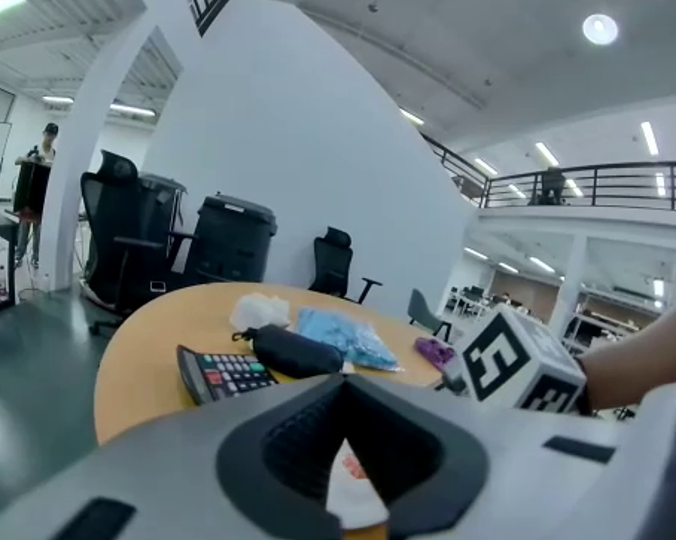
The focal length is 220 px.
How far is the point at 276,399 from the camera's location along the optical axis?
0.077 metres

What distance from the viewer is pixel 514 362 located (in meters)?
0.116

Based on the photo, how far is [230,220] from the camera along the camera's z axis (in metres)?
1.453

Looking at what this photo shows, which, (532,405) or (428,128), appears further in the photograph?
(428,128)

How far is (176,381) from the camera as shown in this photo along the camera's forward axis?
0.853 feet

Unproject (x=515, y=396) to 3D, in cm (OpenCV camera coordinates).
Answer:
(10.7, 7.8, 10.3)

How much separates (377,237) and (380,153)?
962mm

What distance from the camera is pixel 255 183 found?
2014 millimetres

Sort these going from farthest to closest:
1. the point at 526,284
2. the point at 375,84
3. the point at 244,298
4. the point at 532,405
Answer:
the point at 526,284 → the point at 375,84 → the point at 244,298 → the point at 532,405

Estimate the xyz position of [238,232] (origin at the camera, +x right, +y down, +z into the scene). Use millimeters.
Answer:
(-693, -258, 1488)

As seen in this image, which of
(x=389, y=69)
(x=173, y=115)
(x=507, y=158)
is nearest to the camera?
(x=173, y=115)

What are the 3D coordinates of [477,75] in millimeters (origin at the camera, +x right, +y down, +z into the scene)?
(2667, -3777, 3027)

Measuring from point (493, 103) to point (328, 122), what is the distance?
4150 mm

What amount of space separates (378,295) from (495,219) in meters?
3.148

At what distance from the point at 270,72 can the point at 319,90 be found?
1.793 ft

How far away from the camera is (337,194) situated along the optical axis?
2285 mm

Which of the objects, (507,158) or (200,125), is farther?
(507,158)

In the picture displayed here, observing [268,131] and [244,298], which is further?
[268,131]

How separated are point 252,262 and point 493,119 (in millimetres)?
5454

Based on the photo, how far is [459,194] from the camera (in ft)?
9.235

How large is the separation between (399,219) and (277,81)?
2.041 m

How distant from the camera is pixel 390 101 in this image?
2.227 m

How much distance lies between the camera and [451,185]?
9.007ft
